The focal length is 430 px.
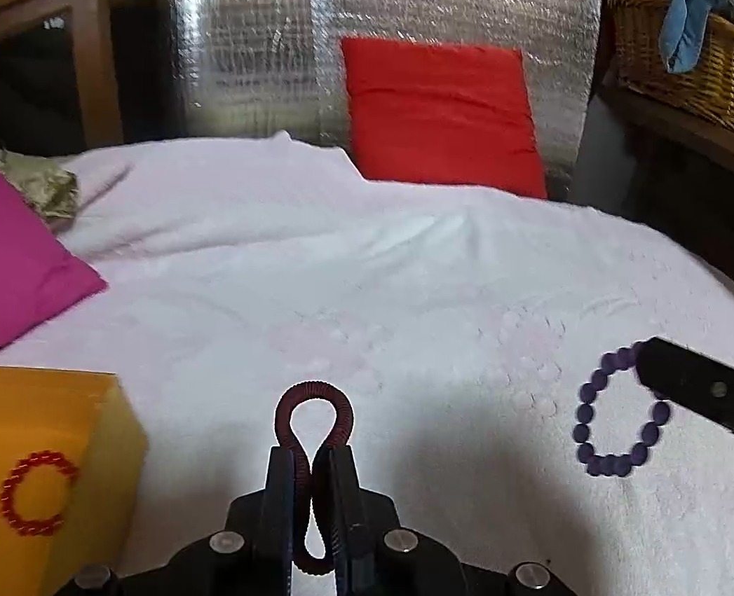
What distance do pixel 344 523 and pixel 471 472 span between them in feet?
0.640

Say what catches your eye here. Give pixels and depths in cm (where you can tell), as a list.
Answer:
- red bead bracelet (38,492)
- red cushion (437,113): 79.4 cm
- dark red coiled band (313,403)
- silver foil panel (374,8): 80.0 cm
- wicker basket (704,64)
- pale pink bedspread (410,287): 41.8 cm

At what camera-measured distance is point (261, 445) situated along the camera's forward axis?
253 mm

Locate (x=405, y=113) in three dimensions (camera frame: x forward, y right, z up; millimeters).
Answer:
(792, 84, 363)

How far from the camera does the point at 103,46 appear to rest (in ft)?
1.970

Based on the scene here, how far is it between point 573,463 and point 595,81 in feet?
3.349

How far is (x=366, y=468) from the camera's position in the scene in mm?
249

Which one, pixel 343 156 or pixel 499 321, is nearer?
pixel 499 321

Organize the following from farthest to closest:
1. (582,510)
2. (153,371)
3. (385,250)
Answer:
1. (385,250)
2. (153,371)
3. (582,510)

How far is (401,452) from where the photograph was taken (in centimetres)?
26.1

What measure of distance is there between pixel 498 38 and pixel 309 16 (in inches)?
16.68

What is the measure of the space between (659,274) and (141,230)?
71.6 cm

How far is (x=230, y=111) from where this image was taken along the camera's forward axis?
0.912 metres

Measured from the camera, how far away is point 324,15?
0.802 m

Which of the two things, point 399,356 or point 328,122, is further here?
point 328,122

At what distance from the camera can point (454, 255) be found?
0.487 m

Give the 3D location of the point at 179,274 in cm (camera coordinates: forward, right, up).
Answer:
(43.6, -20.1, 2.9)

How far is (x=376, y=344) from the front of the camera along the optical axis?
344 mm
